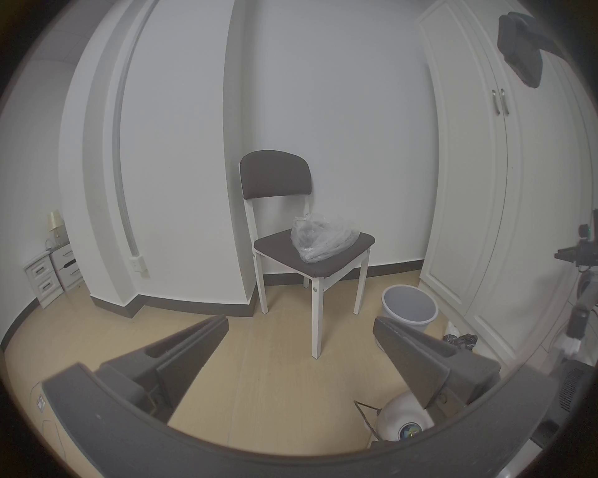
the surface at x=217, y=244 observed depth (m)	0.659
Euclidean the surface at x=172, y=192–the surface at x=415, y=128 (m)	1.386
viewer distance to the surface at x=310, y=131 (m)	0.762
the surface at x=400, y=212 distance from viewpoint (m)	0.954
depth of the surface at x=172, y=192 (m)	0.562
3D dist the surface at x=310, y=131 to the surface at x=217, y=244 (m)	0.743
sensor-to-surface at x=415, y=128 distance (m)	0.756
